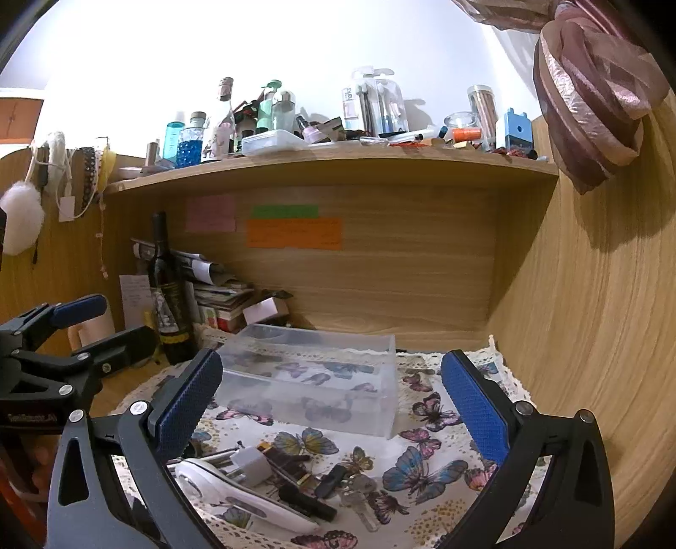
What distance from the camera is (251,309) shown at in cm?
50.1

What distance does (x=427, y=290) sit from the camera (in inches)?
19.85

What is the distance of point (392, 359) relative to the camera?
34.8 centimetres

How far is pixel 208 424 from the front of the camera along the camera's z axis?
0.287 m

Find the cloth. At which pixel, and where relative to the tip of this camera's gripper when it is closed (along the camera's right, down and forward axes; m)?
(422, 477), offset (0.099, 0.179, 0.085)

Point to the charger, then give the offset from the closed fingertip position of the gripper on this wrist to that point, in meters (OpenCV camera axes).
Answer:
(251,464), offset (-0.081, 0.147, 0.076)

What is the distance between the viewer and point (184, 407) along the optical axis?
0.237 ft

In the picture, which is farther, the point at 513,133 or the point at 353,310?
the point at 353,310

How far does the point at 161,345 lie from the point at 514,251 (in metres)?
0.716

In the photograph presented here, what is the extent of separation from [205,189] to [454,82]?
1.937 feet

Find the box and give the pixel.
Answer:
[312,380]

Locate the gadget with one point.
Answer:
(237, 498)

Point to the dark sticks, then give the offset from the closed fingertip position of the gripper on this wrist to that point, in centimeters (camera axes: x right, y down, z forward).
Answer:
[304, 498], offset (-2.7, 17.3, 5.8)

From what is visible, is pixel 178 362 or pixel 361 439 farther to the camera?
pixel 178 362

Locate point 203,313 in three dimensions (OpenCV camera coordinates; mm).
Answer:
(-258, 66, 479)

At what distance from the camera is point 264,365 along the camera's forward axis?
453 millimetres

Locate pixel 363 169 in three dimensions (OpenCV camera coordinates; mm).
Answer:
(45, -154, 335)

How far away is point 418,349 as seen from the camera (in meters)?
0.532

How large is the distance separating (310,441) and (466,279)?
415 mm

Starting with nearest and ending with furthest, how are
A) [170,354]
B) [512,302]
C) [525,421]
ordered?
[525,421] < [512,302] < [170,354]

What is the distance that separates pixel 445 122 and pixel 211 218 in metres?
0.527

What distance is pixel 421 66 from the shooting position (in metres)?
0.406
